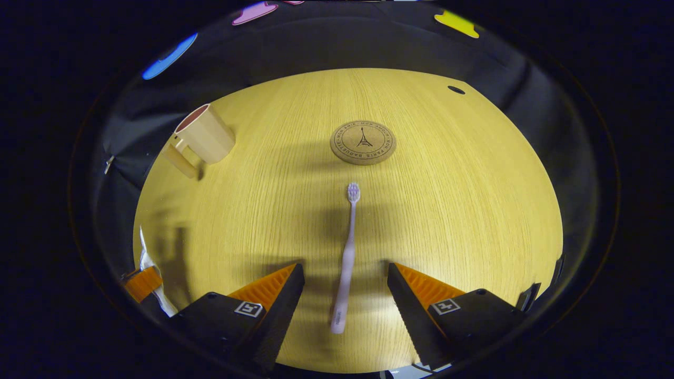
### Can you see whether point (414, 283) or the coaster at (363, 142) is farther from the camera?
coaster at (363, 142)

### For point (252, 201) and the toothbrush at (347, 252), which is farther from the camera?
point (252, 201)

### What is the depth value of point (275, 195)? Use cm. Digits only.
19.7

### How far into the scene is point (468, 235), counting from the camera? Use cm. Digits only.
14.9

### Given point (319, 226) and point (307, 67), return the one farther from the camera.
point (307, 67)

